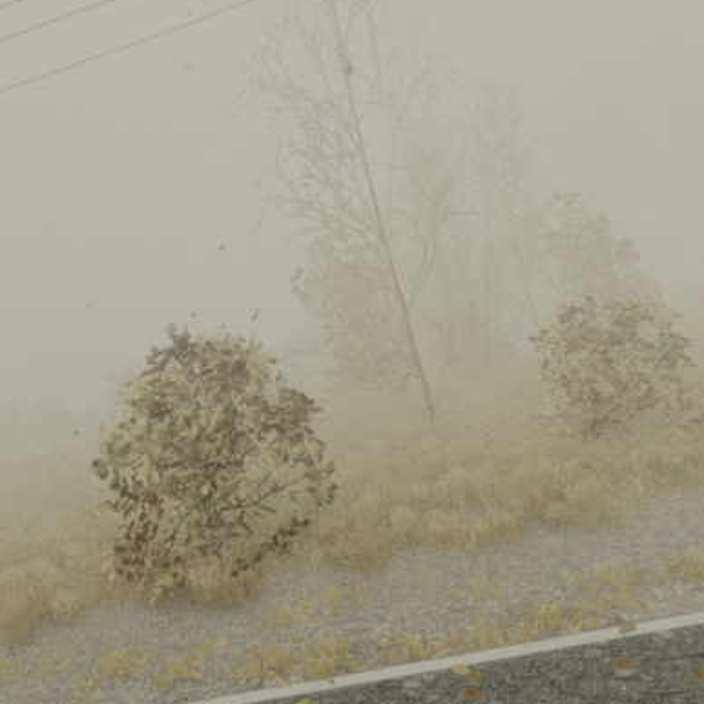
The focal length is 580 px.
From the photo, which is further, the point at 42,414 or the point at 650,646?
the point at 42,414

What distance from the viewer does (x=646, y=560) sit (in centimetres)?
603

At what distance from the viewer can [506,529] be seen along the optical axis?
6985mm

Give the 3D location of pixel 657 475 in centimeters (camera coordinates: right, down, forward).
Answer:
(379, 159, 818)

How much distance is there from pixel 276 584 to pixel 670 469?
4903 millimetres

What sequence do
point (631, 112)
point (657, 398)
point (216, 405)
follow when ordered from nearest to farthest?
1. point (216, 405)
2. point (657, 398)
3. point (631, 112)

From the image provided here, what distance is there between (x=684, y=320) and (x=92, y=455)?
1832 cm

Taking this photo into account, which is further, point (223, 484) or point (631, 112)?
point (631, 112)

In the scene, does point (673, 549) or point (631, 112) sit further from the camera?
point (631, 112)

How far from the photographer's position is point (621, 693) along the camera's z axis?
401 centimetres

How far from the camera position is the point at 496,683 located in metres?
4.32

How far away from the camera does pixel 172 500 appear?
7.10m

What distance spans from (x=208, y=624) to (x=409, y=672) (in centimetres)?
261

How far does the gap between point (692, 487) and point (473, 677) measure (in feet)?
14.3

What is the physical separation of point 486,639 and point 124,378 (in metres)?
30.7

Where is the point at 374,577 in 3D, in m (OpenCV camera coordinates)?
(0.20, 2.54, 6.66)

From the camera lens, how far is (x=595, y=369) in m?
9.70

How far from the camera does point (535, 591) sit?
5.80 metres

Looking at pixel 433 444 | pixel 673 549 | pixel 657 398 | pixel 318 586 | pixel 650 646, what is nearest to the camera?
pixel 650 646

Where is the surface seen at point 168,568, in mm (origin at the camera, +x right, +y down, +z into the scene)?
(-2279, 2668, 6884)

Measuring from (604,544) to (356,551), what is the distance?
2538mm
